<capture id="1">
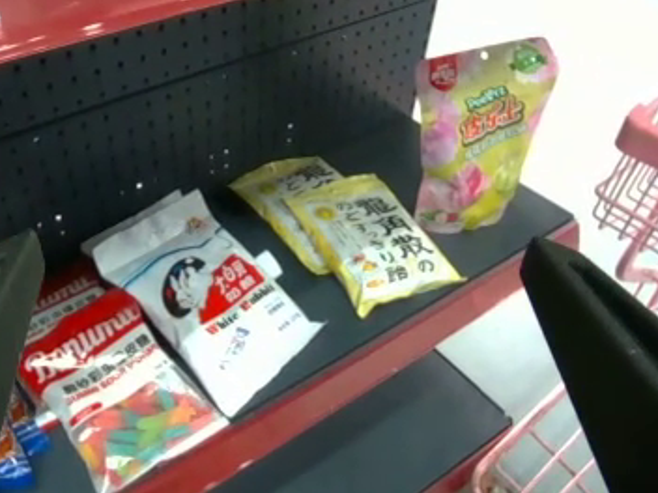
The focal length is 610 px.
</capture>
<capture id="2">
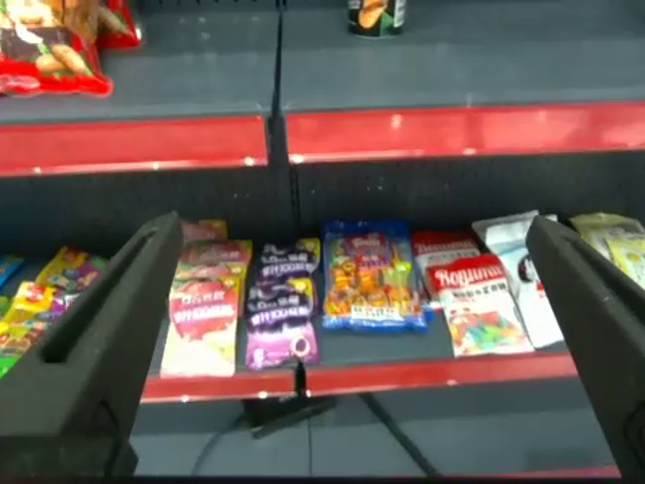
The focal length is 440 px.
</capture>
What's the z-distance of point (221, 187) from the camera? around 77.8 centimeters
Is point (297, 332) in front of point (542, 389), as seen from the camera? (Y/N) Y
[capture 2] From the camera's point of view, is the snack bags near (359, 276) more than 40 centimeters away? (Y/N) Y
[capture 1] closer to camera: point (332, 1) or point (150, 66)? point (150, 66)
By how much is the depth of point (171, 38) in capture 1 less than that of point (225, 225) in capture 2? 20.9 centimeters
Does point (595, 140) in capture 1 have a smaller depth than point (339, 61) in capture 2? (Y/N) N
